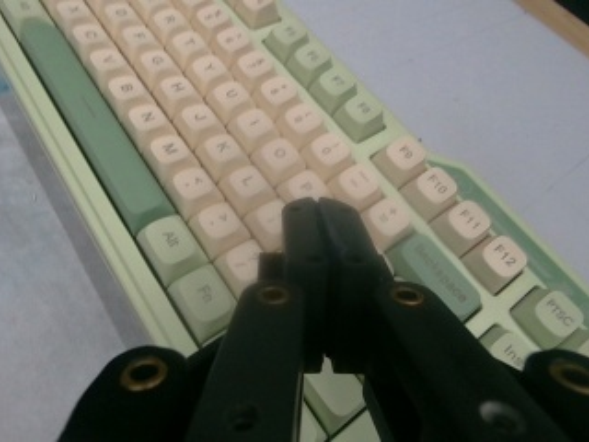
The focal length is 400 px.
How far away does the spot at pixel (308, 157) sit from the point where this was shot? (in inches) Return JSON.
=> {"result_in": 6.7}
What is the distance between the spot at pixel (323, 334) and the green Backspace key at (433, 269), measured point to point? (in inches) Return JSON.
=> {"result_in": 3.2}
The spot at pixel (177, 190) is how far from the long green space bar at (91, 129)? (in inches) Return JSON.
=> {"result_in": 1.8}
